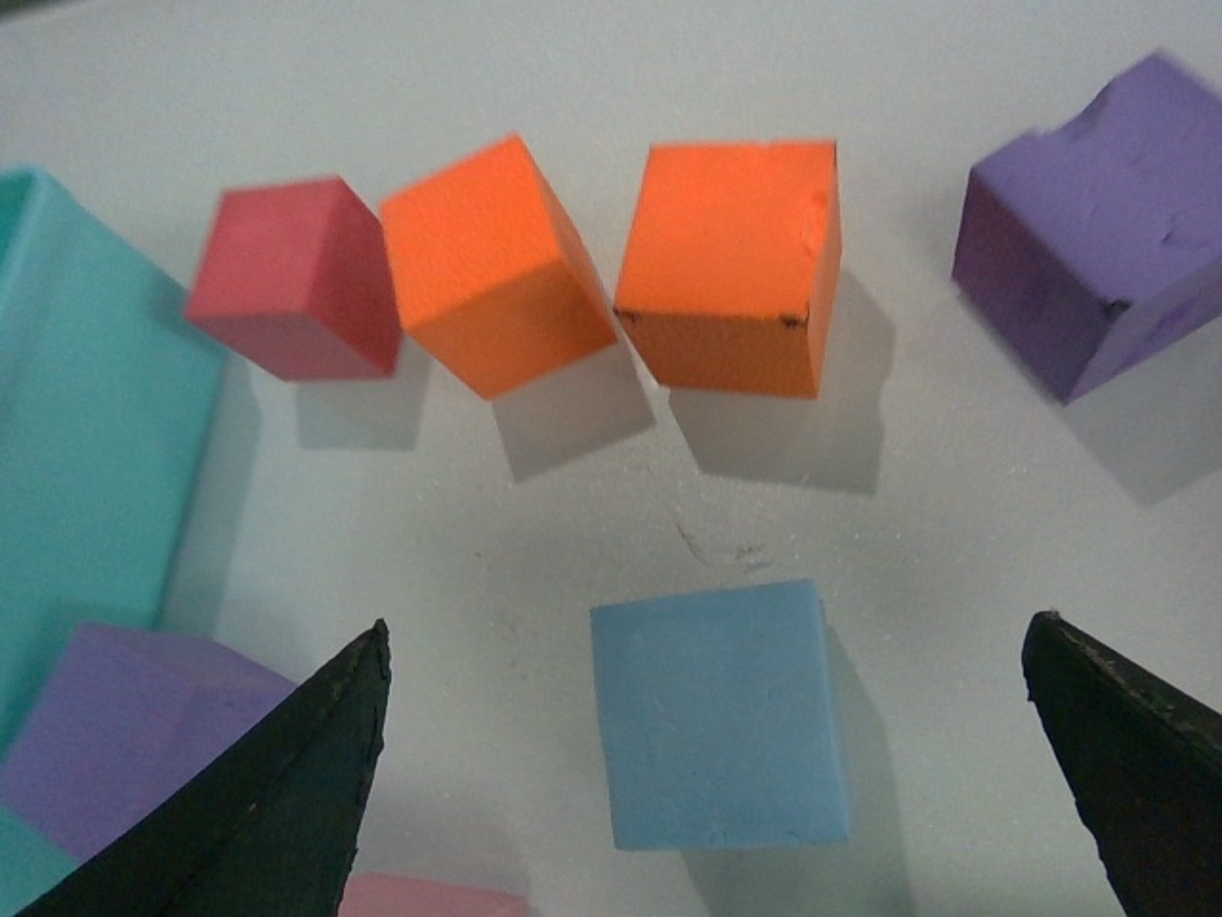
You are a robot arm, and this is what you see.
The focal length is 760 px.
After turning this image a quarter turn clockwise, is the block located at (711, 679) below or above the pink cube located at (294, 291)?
below
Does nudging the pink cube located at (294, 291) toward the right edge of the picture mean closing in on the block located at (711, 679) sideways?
yes
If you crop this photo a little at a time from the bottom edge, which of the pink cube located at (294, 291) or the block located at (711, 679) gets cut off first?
the block
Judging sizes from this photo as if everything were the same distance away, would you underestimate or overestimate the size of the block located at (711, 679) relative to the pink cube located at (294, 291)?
overestimate
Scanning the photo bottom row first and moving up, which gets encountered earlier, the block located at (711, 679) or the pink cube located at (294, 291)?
the block
